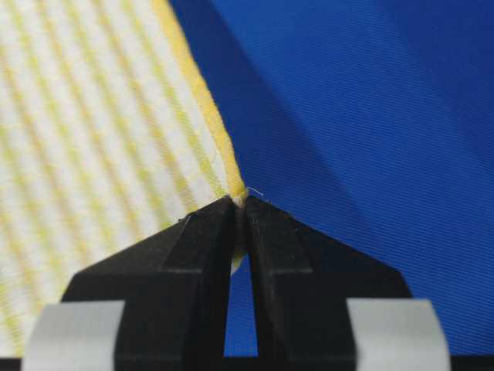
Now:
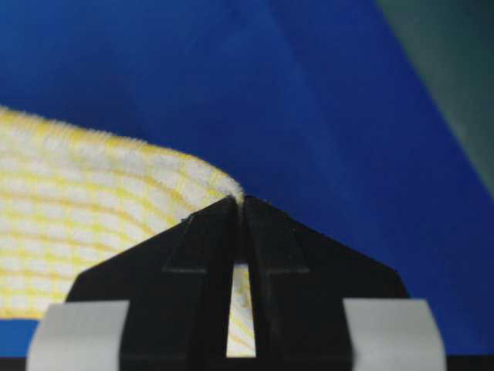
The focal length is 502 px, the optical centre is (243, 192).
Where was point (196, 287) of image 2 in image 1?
on the gripper
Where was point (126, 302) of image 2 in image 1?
on the gripper
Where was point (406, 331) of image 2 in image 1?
on the gripper
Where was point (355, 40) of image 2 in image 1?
out of view
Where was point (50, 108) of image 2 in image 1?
out of view
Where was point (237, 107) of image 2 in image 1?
out of view
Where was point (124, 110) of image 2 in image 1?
out of view
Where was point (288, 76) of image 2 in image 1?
out of view
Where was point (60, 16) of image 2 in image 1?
out of view
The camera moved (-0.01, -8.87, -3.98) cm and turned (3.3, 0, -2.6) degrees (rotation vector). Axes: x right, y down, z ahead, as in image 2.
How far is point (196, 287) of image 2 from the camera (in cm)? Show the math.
Same point in image 1: it moves with the camera, so can't triangulate
Depth by eye ≈ 8.2 cm
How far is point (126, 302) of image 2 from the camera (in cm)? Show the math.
Same point in image 1: it moves with the camera, so can't triangulate
Depth by eye ≈ 7.9 cm
